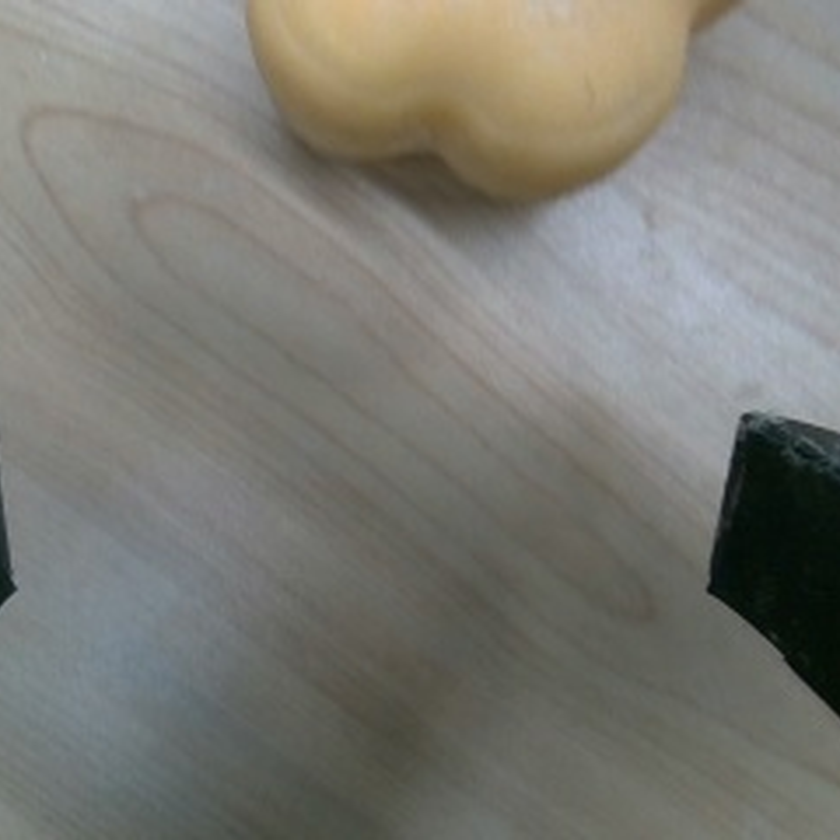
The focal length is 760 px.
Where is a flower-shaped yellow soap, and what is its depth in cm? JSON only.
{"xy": [523, 85], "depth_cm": 8.9}
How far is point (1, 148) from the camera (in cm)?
11.8
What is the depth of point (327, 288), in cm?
11.7
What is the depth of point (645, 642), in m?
0.121
